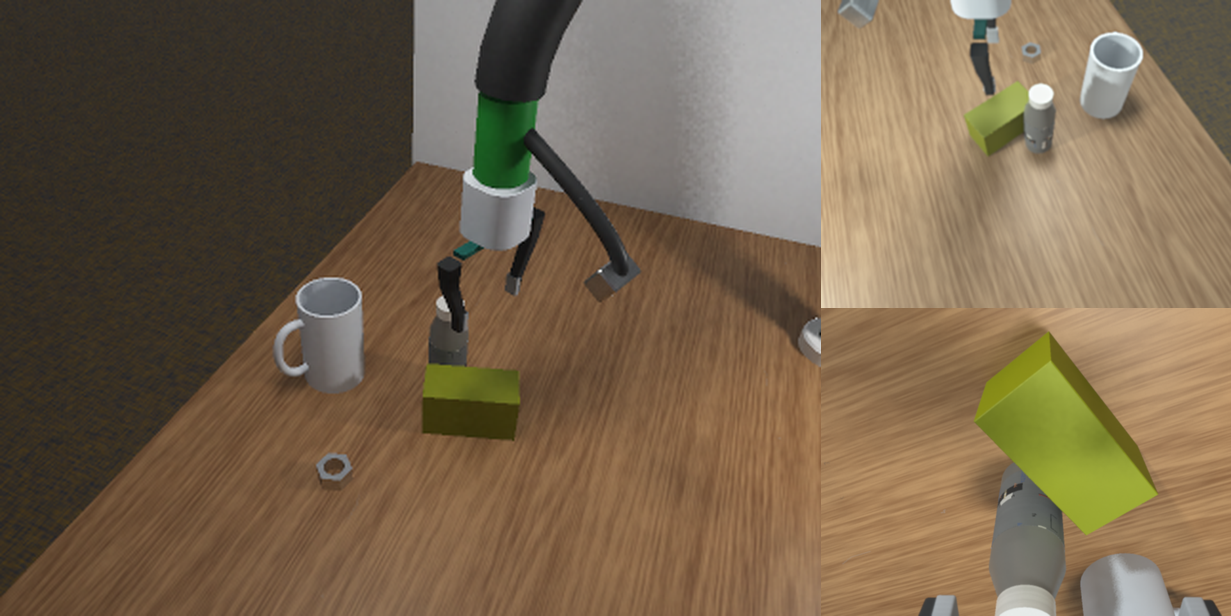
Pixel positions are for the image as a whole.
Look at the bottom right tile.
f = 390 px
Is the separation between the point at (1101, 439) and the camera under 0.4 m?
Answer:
yep
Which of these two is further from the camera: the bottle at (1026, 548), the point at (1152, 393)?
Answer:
the point at (1152, 393)
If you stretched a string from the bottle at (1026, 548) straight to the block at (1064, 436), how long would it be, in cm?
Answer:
6.1 cm
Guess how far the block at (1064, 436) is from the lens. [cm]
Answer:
20.2 cm
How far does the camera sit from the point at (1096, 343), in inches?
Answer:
9.2 in
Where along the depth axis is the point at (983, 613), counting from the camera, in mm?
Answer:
369 mm
